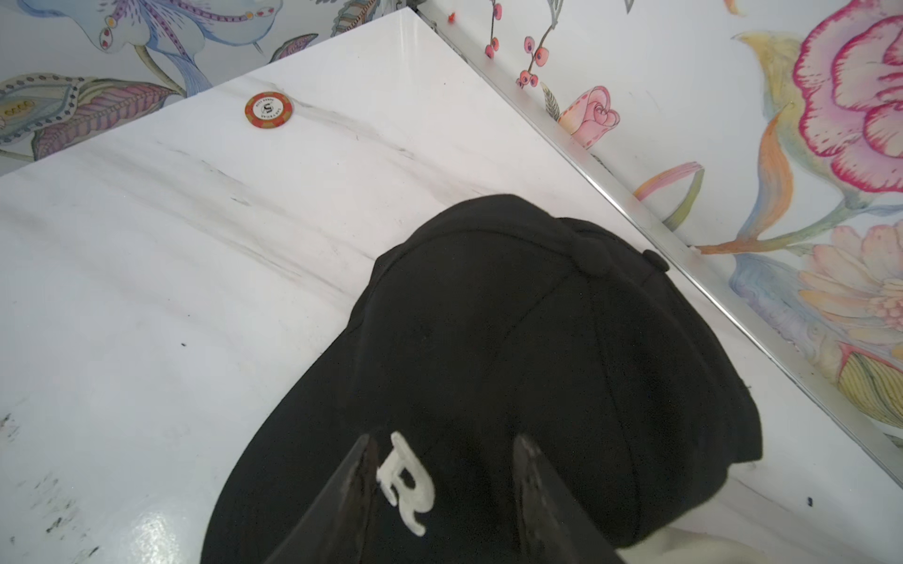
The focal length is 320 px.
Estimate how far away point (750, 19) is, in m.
0.200
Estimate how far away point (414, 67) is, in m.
0.327
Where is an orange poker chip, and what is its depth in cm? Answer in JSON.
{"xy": [268, 108], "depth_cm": 28.9}
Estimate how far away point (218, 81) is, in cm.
35.3
